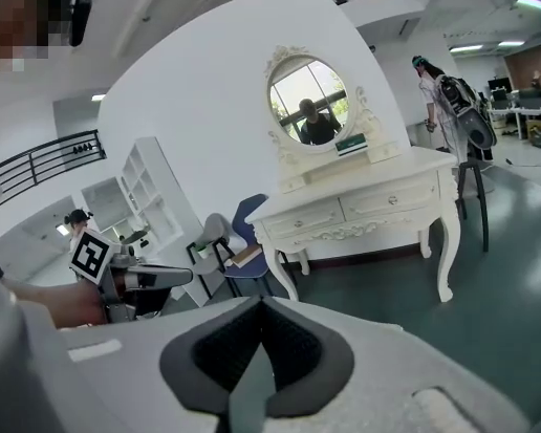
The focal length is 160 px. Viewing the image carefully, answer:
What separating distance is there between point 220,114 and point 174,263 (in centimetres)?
137.3

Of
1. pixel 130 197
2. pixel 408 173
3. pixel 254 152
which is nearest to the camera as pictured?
pixel 408 173

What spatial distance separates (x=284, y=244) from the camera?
80.0 cm

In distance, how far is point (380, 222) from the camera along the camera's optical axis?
1.903 feet

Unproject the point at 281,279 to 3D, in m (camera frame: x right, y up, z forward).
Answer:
(0.070, -0.391, 0.945)

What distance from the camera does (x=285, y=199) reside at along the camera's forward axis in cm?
85.0

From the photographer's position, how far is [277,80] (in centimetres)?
82.0

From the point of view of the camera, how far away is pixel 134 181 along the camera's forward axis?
1.54 metres

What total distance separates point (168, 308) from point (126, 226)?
3.06 metres

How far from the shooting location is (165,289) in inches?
8.19

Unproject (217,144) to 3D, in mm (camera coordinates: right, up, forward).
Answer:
(-420, 585, 1181)

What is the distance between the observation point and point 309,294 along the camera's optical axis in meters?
1.12

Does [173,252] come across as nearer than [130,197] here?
Yes

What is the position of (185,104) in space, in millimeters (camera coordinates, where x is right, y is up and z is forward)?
(-728, 982, 1115)

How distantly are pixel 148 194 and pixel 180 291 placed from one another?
4.291ft

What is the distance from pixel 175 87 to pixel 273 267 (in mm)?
1709

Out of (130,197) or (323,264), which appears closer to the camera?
(323,264)

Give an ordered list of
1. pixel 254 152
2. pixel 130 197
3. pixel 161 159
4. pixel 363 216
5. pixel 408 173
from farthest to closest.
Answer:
pixel 130 197 → pixel 161 159 → pixel 254 152 → pixel 363 216 → pixel 408 173

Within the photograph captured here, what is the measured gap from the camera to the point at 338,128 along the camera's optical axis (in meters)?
0.83

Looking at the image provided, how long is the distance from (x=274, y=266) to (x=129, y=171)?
2.02 metres

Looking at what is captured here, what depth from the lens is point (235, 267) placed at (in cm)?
109.2

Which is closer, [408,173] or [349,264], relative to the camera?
[408,173]

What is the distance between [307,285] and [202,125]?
1.57 meters
